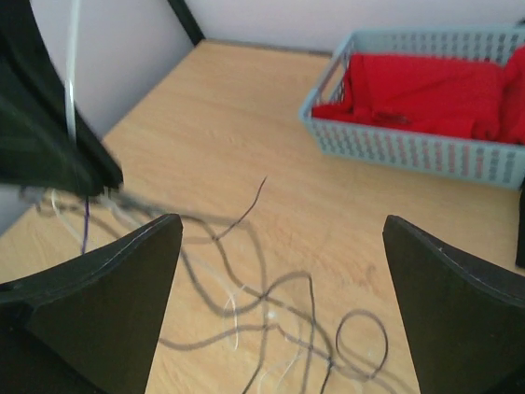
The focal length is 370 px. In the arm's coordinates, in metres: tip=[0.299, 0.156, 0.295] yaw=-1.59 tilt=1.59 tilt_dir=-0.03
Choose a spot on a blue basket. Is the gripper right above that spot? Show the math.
Blue basket: pixel (489, 162)
Going straight down, the gripper lands at: (390, 382)
Error right in the image ≈ 0.150 m
Error up in the image ≈ 0.194 m
Image right, in the arm's axes = (cos(yaw), sin(yaw)) = (cos(-1.59), sin(-1.59)) = (-0.019, -1.000)
Image up, in the arm's axes = (-sin(yaw), cos(yaw)) = (1.000, -0.019)
Move = error right · image right + error up · image up = 0.150 · (-0.019, -1.000) + 0.194 · (1.000, -0.019) = (0.191, -0.154) m
Target = tip + move = (0.299, 0.156) + (0.191, -0.154) = (0.490, 0.002) m
Length of the move = √(0.191² + (-0.154)²) = 0.245 m
Lined up (within 0.02 m)? 0.245 ≥ 0.02, so no
